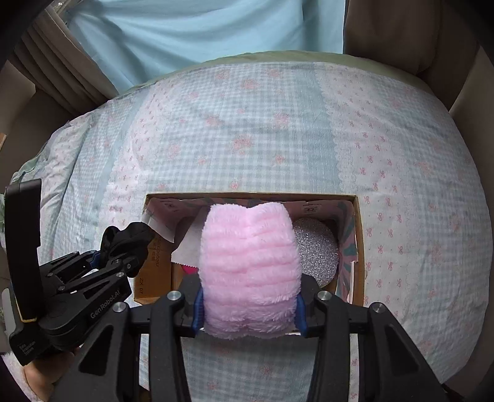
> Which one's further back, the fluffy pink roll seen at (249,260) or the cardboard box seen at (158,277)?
My answer is the cardboard box.
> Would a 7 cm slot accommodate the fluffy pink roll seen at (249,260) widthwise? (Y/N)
Y
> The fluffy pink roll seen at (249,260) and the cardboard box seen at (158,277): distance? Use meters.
That's roughly 0.271 m.
